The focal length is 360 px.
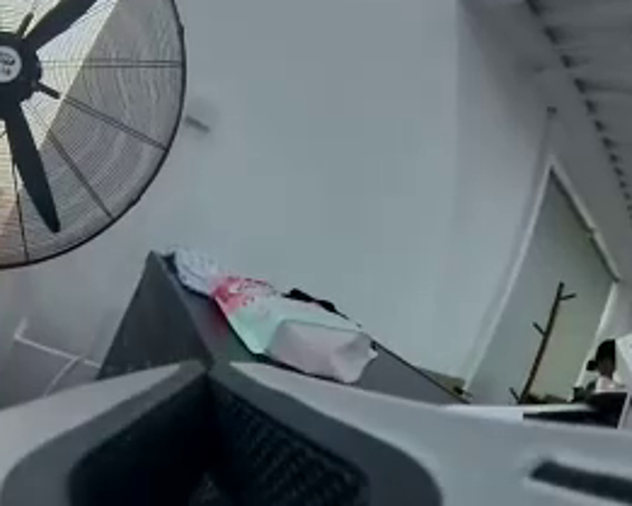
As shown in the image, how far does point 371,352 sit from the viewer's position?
552 millimetres

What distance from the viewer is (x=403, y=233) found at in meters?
1.539

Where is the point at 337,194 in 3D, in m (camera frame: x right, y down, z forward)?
(0.080, -0.203, 1.301)

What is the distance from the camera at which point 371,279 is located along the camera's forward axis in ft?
4.889

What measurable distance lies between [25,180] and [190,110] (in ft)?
1.752

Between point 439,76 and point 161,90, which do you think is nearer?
point 161,90

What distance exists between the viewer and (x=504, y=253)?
2095 millimetres

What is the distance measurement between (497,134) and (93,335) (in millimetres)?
2012

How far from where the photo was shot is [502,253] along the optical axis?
2.074m

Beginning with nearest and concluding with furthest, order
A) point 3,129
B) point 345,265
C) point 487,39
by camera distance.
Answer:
point 3,129 < point 345,265 < point 487,39

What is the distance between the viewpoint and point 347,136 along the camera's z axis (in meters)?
1.271

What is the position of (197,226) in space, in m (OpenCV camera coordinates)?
(-0.346, -0.074, 1.035)

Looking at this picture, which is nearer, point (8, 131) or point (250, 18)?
point (8, 131)

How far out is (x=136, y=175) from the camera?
69.8 centimetres

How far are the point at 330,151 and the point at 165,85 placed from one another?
2.206 feet

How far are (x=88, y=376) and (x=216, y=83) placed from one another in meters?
0.881

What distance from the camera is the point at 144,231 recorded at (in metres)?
0.948

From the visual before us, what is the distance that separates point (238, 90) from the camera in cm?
100.7

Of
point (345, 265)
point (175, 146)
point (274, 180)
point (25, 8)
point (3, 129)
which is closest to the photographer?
point (25, 8)

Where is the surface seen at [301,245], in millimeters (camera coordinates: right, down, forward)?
(-48, -24, 1260)

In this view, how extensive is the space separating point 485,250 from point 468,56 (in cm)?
96.8

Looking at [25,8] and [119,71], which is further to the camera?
[119,71]

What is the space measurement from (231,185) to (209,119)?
210 mm
